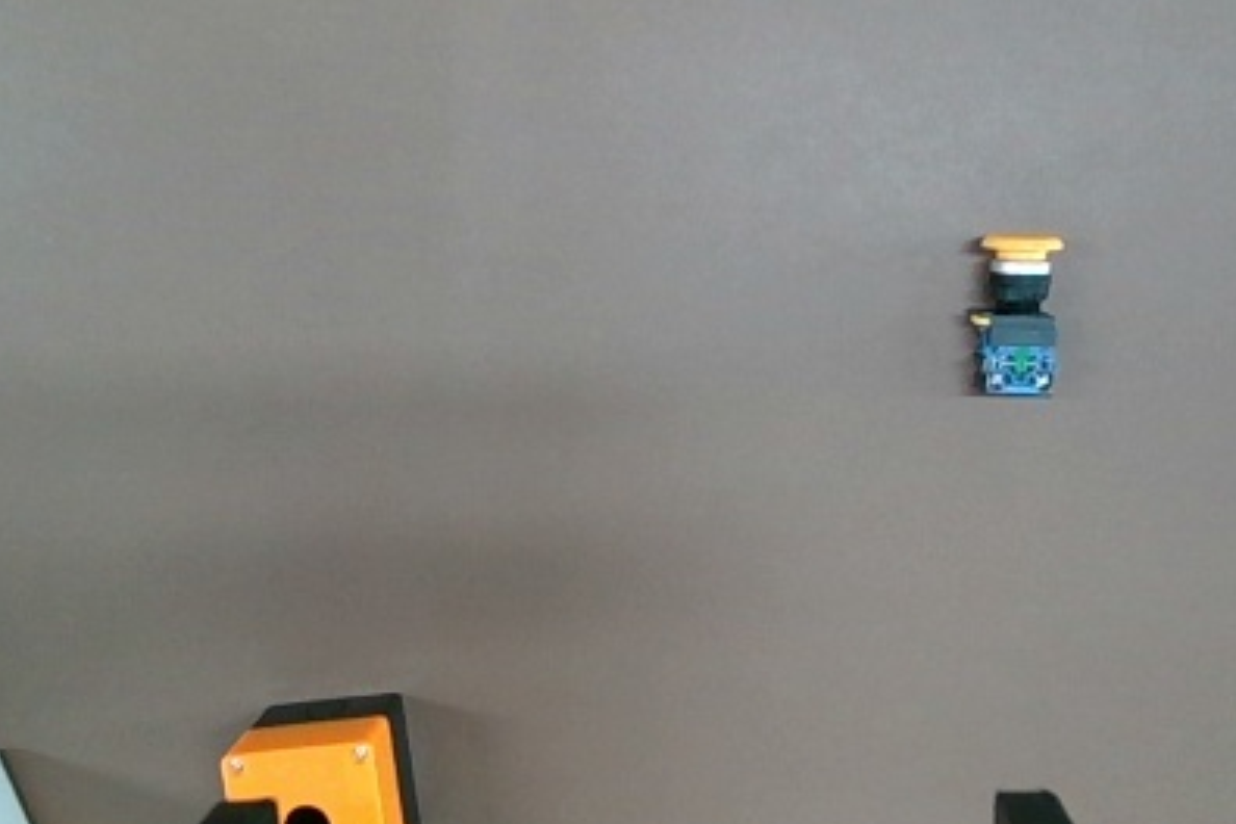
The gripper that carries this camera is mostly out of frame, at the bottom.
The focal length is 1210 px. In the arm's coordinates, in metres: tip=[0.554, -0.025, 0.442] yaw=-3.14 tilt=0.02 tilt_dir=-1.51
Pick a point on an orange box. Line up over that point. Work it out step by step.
Orange box: pixel (332, 763)
Where the gripper would land: (690, 409)
Offset right in the picture ≈ -0.168 m
Offset up in the picture ≈ -0.158 m
Picture right, in the arm's axes = (cos(yaw), sin(yaw)) = (cos(-3.14), sin(-3.14)) = (-1.000, -0.002)
Picture up, in the arm's axes = (-sin(yaw), cos(yaw)) = (0.002, -1.000)
Move = offset right * picture right + offset up * picture up = -0.168 * (-1.000, -0.002) + (-0.158) * (0.002, -1.000) = (0.168, 0.158) m
New position = tip + move = (0.554, -0.025) + (0.168, 0.158) = (0.722, 0.133) m
Distance to move = sqrt(0.168^2 + 0.158^2) = 0.231 m
Lined up before the move (within 0.02 m)? 0.231 >= 0.02, so no
